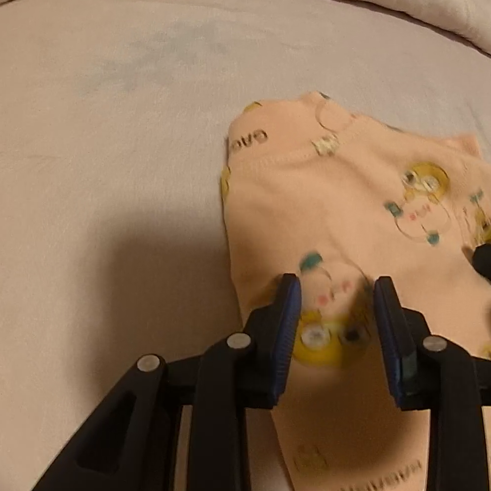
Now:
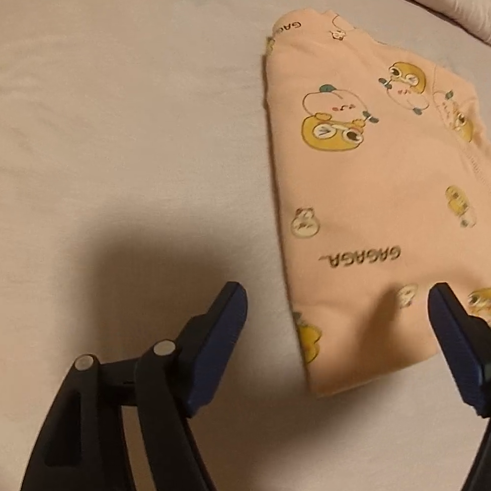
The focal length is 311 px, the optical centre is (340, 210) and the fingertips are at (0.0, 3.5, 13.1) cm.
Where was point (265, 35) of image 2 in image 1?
[222, 136]
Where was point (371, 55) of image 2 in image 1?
[375, 162]
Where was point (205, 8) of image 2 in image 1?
[139, 93]
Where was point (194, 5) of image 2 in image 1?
[123, 90]
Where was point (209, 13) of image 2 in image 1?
[143, 103]
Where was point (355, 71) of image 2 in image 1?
[350, 209]
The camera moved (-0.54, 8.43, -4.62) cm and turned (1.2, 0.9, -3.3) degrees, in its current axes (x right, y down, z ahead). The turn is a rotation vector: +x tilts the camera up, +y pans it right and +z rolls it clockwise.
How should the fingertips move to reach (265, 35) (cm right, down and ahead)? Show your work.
Same point in image 1: (222, 136)
Lens distortion: too large to triangulate
Depth by eye: about 18.1 cm
Right of the camera: about -5.1 cm
Down from the camera: about -11.8 cm
Offset = (right, down, depth) - fingertips = (-5.1, -11.8, 18.1) - (0.0, 3.5, 13.1) = (-5.1, -15.3, 5.0) cm
Is that point where the fingertips would close? no
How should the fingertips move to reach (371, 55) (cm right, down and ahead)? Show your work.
Same point in image 1: (375, 162)
Lens distortion: too large to triangulate
Depth by eye: about 19.4 cm
Right of the camera: about 2.2 cm
Down from the camera: about -10.7 cm
Offset = (right, down, depth) - fingertips = (2.2, -10.7, 19.4) - (0.0, 3.5, 13.1) = (2.2, -14.2, 6.3) cm
Is that point where the fingertips would close? no
